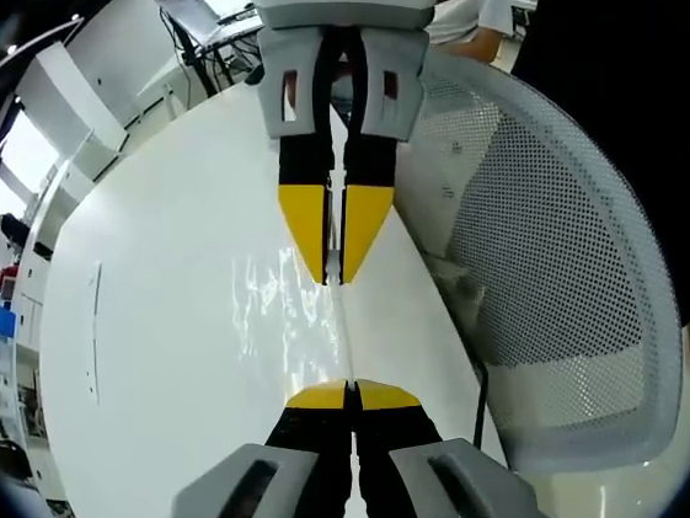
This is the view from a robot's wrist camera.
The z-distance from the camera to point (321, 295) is 0.266 metres.
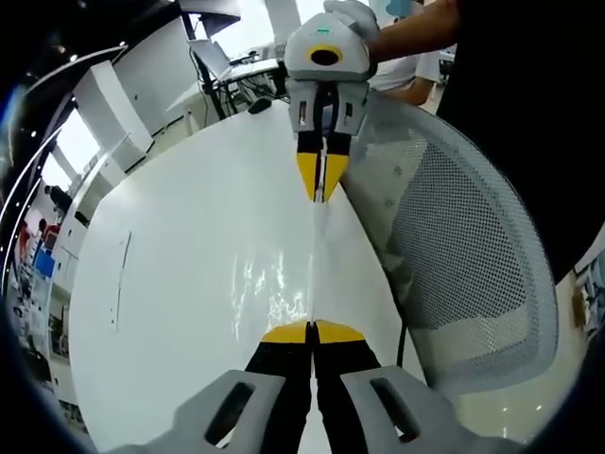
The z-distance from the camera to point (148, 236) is 0.392 metres.
